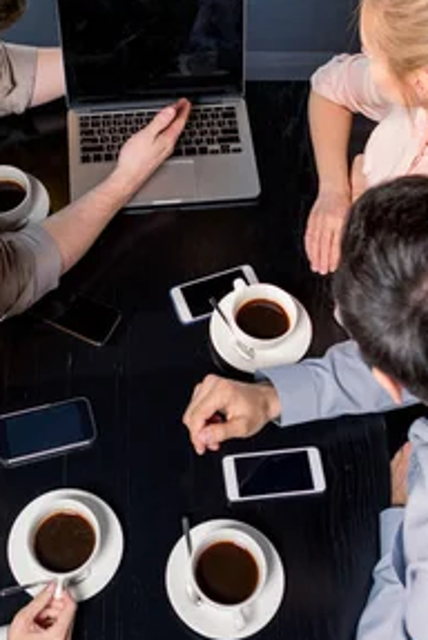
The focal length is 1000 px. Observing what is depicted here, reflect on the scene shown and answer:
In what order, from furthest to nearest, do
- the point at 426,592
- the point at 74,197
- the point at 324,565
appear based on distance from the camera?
1. the point at 74,197
2. the point at 324,565
3. the point at 426,592

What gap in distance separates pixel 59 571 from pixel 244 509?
0.90ft

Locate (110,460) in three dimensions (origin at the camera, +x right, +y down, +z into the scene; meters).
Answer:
(-0.15, 0.21, 1.49)

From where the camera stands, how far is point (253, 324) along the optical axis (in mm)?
1632

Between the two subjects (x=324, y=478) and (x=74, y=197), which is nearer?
(x=324, y=478)

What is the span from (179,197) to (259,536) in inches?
25.9

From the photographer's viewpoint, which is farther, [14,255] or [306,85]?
[306,85]

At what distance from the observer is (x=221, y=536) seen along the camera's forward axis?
139 cm

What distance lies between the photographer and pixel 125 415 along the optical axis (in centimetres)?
154

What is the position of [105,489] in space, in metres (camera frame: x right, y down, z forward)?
(-0.16, 0.24, 1.46)

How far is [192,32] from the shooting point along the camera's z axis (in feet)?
5.79

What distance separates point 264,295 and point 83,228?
0.33 metres

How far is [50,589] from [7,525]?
132 mm

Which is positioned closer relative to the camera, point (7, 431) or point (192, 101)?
point (7, 431)

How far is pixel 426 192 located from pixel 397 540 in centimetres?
50

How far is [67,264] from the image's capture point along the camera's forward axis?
5.46ft

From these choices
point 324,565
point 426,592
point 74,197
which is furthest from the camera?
point 74,197

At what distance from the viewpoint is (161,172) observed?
1.82 metres

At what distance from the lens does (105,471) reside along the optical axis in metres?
1.48

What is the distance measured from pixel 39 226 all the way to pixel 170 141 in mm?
302

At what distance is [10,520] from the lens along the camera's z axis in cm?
143

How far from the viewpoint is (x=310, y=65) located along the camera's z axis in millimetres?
3177

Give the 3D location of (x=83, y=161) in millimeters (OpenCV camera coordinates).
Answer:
(-242, -294, 1836)
